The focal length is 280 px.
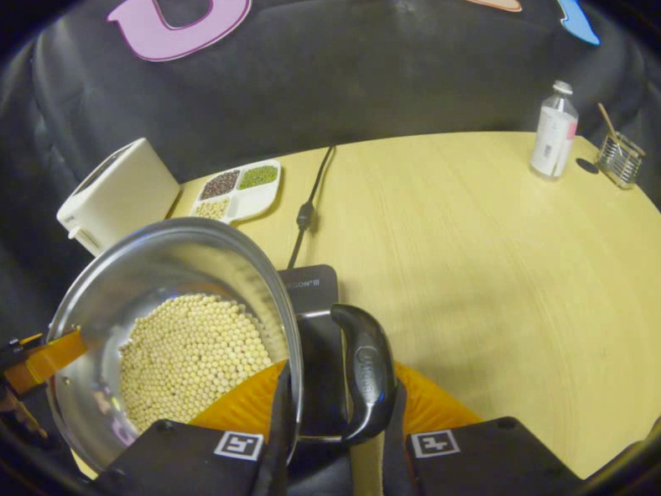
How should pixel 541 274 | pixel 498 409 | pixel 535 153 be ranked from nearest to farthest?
pixel 498 409
pixel 541 274
pixel 535 153

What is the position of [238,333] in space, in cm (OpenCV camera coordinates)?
(-7.8, 8.1, 20.7)

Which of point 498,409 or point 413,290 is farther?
point 413,290

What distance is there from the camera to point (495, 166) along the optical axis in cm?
37.6

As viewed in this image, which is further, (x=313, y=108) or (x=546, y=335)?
(x=313, y=108)

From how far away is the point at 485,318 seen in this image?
231mm

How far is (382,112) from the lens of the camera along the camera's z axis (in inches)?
17.25

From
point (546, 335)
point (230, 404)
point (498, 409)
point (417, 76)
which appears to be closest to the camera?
point (230, 404)

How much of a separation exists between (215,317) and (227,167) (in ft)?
1.347

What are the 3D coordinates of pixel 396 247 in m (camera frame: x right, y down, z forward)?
(0.078, -0.001, 0.314)

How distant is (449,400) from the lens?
90 mm

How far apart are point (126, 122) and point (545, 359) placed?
2.541ft

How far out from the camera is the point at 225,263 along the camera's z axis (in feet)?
0.649

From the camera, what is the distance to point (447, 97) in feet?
1.306

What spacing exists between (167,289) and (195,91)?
0.391 m

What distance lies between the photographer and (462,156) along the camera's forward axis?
409 mm

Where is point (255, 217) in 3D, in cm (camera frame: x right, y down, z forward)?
(-11.4, -5.2, 39.6)

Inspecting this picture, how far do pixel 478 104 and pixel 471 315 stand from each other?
0.456 m

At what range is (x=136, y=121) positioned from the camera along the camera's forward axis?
0.376 meters

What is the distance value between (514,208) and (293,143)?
16.10 inches

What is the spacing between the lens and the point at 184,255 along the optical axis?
20.9cm

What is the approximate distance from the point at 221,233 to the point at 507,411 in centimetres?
29.8

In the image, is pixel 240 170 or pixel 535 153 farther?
pixel 240 170
